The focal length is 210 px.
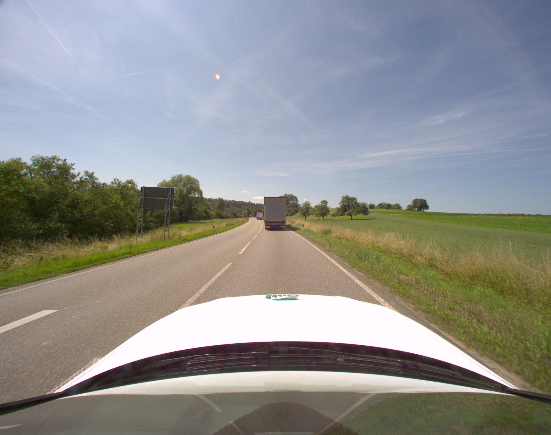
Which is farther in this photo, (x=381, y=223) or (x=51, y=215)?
(x=381, y=223)

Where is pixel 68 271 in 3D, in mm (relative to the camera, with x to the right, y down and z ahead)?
(-6241, 1601, 6091)

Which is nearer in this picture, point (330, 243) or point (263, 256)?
point (263, 256)

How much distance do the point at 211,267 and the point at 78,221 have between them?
17.5 m

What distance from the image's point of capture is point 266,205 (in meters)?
23.6

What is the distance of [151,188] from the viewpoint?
48.4ft

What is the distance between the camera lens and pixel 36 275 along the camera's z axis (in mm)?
5501

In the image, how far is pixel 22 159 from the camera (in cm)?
1363

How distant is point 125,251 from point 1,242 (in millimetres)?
6767

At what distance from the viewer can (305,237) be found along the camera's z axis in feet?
51.2

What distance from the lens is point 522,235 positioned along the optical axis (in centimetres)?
1748

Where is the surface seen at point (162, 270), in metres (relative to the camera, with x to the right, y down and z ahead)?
(-3.52, 1.60, 6.21)

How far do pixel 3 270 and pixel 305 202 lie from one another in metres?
57.6

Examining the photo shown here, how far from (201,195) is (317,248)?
216ft

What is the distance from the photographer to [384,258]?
7105 millimetres

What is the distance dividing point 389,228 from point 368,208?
31.2 meters

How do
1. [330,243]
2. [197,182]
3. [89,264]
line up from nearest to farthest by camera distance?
[89,264] → [330,243] → [197,182]

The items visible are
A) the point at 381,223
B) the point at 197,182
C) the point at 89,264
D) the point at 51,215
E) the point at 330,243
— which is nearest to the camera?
the point at 89,264

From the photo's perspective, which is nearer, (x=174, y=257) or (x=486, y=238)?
(x=174, y=257)

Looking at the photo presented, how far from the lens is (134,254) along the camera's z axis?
8848 mm

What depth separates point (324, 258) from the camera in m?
7.61

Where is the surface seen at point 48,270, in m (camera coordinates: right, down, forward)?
(-6.54, 1.51, 5.85)

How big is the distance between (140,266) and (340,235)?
1107 cm
